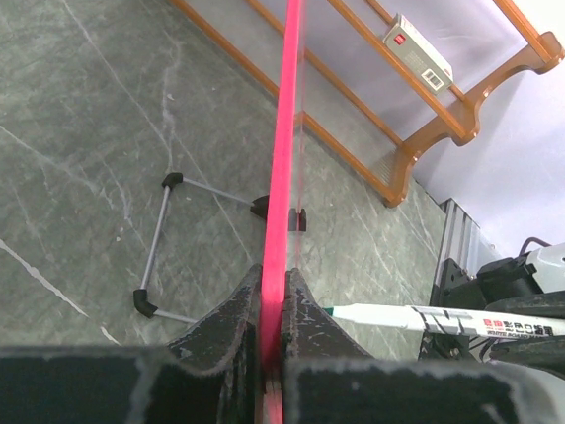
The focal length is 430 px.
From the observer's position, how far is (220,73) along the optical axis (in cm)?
59.1

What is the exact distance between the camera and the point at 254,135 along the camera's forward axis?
0.57m

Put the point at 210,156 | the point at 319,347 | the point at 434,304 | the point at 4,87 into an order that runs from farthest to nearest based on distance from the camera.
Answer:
the point at 434,304, the point at 210,156, the point at 4,87, the point at 319,347

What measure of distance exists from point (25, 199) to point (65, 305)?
0.309 ft

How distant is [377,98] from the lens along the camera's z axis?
0.75 m

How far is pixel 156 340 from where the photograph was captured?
0.35 meters

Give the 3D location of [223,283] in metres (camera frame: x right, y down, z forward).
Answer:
(-0.057, 0.070, 0.420)

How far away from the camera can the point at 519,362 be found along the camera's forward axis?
171 mm

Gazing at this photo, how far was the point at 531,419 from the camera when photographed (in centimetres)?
3.0

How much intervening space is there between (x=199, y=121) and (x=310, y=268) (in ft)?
0.72

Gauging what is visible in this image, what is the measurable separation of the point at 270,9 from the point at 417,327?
718mm

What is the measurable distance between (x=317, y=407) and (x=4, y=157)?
0.40m

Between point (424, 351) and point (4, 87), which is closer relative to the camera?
point (4, 87)

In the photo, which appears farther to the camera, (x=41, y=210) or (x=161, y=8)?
(x=161, y=8)

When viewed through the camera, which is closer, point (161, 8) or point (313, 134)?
point (161, 8)

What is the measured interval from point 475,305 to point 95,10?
24.20 inches

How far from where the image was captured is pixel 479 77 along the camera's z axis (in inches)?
27.61

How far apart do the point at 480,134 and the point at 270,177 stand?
0.46 metres

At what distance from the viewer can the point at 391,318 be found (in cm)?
16.1

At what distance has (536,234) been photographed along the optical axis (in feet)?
2.75

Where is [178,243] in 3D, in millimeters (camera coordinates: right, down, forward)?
(-99, 31, 411)

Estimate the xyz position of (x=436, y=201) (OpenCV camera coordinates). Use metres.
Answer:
(0.323, -0.023, 0.886)

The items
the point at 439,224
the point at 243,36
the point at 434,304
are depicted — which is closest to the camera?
the point at 434,304
